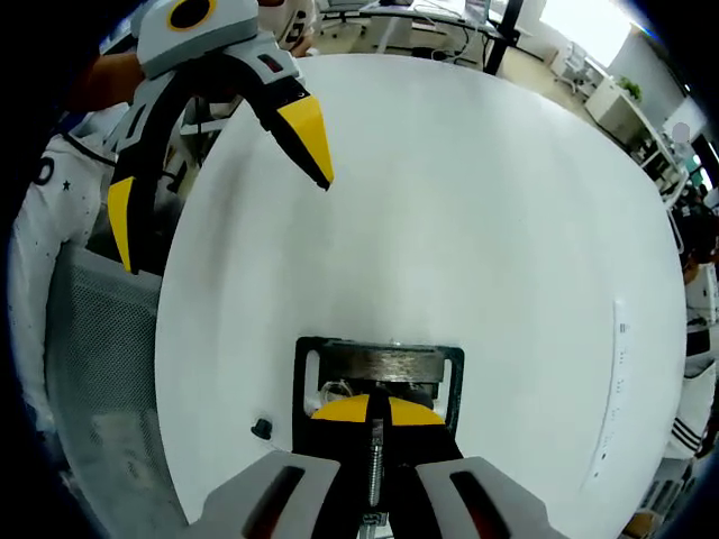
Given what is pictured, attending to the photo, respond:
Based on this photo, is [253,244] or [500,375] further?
[253,244]

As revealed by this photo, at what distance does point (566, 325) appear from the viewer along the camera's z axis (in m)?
0.194

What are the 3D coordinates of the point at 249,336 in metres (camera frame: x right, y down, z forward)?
(-0.108, 0.046, 0.189)

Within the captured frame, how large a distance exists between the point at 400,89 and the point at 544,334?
0.372 meters

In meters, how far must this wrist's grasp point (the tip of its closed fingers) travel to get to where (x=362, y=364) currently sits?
0.023

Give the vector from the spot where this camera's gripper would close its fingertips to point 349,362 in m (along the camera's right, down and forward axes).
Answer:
(-0.017, -0.013, 0.018)

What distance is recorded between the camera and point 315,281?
0.656 ft

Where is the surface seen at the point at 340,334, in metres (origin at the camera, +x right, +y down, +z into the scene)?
(-0.025, 0.041, 0.191)

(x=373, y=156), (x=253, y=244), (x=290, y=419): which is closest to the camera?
(x=290, y=419)

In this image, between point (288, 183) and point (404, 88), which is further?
point (404, 88)

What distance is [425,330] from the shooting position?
7.59 inches

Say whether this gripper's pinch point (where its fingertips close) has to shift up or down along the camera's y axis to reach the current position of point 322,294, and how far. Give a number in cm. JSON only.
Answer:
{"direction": "up", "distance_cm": 5.3}

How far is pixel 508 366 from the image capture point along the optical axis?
186 mm

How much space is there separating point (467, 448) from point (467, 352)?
0.097 meters

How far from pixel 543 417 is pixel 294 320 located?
0.272 metres

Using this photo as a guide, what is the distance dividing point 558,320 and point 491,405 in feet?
0.386

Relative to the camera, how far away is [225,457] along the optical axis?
0.160 m

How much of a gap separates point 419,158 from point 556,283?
0.673 ft

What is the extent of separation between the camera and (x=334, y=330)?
0.192m

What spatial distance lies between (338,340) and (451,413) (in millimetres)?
114

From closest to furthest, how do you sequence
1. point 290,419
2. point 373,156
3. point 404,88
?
1. point 290,419
2. point 373,156
3. point 404,88

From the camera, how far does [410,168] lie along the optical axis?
22.7 cm

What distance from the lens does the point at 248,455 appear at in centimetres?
16.3

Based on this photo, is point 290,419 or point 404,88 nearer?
point 290,419

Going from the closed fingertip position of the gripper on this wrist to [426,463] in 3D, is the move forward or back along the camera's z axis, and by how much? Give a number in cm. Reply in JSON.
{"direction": "back", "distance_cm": 7.0}

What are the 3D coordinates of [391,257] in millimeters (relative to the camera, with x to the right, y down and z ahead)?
(18, -23, 206)

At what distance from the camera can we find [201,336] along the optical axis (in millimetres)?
187
